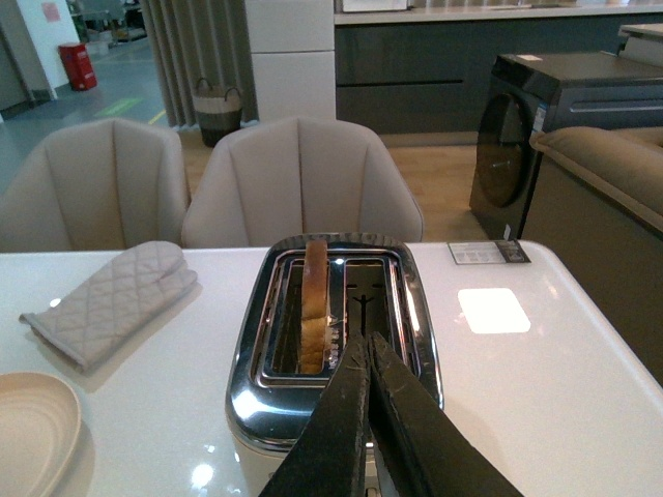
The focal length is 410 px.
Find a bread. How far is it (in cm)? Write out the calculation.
Pixel: (313, 300)
Opposite edges: (302, 306), (327, 307)
Apparent size = sqrt((327 - 302)^2 + (307 - 306)^2) = 25 px
Physical size: about 2.0 cm
Distance from the camera = focal length * physical size / apparent size = 410 * 2.0 / 25 = 32.8 cm
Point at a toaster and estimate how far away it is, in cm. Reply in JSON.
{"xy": [260, 398], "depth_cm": 27.5}
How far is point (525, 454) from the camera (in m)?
0.437
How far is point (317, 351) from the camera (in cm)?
31.5
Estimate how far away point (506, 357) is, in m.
0.546
